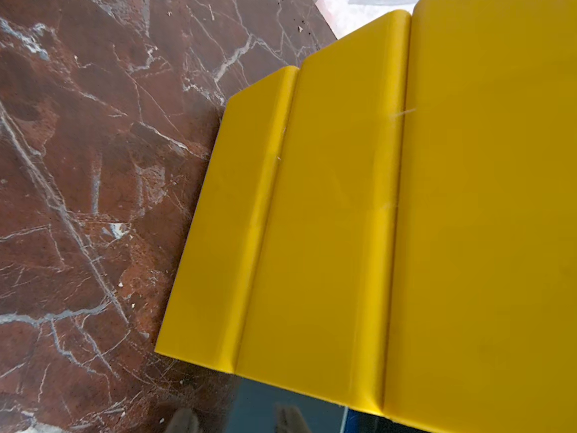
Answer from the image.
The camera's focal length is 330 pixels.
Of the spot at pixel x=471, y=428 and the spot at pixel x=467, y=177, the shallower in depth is the spot at pixel x=471, y=428.
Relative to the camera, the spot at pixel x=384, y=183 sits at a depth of 6.3 in.
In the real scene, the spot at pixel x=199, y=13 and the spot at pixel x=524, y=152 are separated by 10.1 in, point to point.
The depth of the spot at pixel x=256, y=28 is 13.7 in.
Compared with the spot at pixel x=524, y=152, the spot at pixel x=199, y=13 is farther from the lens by 5.8 in.
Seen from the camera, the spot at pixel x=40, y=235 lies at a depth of 6.4 in.
